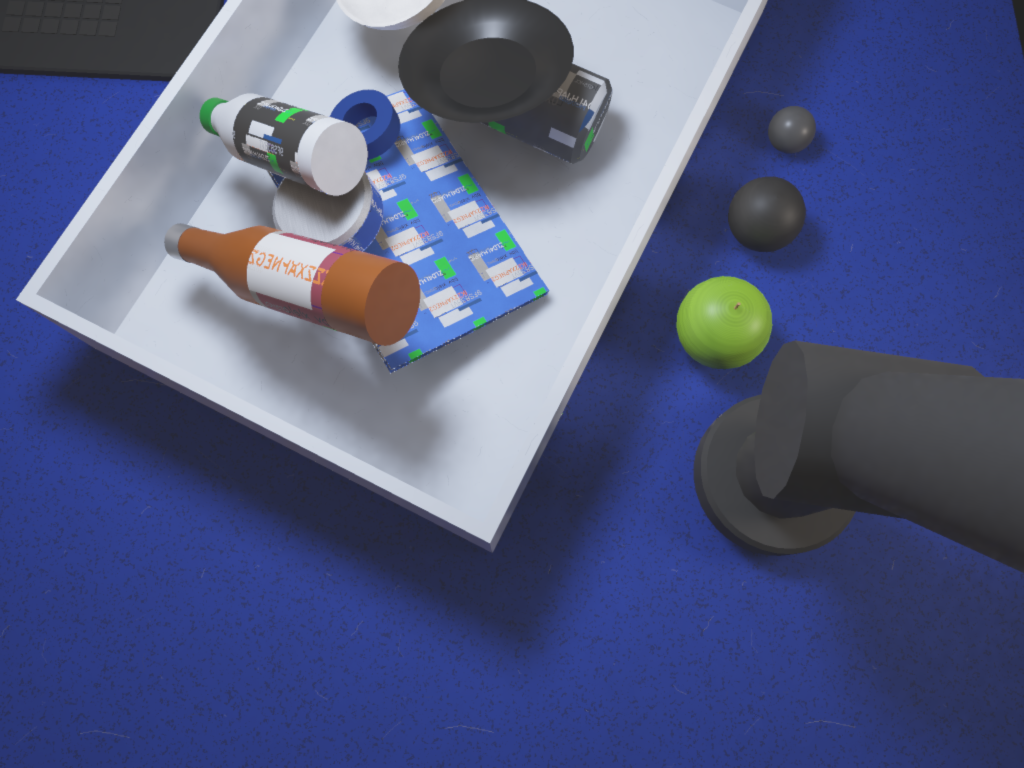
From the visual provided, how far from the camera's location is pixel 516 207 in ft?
2.497

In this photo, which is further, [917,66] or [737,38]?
[917,66]

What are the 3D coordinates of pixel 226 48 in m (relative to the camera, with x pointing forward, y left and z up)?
(0.690, 0.243, 0.285)

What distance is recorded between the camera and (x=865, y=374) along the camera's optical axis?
1.567 feet

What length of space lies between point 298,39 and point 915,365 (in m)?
0.629

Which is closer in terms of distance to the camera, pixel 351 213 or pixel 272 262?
pixel 272 262

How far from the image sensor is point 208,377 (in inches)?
28.19

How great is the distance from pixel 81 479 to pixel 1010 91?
944 millimetres

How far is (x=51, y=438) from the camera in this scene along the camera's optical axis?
27.71 inches

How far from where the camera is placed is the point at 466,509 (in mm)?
688

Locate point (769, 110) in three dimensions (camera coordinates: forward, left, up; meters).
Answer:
(0.794, -0.252, 0.268)

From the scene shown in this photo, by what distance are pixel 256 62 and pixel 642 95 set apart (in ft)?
1.197

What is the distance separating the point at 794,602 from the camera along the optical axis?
0.673 metres

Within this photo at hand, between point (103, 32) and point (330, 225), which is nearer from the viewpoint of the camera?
point (330, 225)

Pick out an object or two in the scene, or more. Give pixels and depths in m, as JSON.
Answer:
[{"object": "plate", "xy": [485, 59], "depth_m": 0.699}]

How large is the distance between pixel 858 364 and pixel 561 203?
0.359 m

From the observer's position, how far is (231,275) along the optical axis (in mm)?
607

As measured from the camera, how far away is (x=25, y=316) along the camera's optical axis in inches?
28.84
